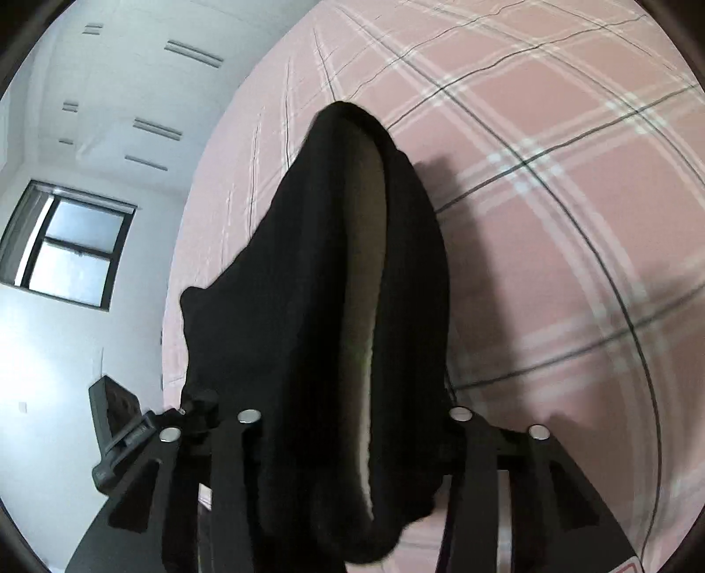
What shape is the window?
It is rectangular, though it looks tilted in this view.

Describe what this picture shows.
A black gripper is around a bunched-up piece of dark cloth over a pink checked fabric surface, with a white wall and a window off to the left.

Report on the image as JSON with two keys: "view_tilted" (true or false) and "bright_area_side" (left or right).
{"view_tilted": true, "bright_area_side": "left"}

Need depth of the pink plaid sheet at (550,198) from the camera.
11.1 cm

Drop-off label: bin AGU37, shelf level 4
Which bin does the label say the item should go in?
Bin AGU37

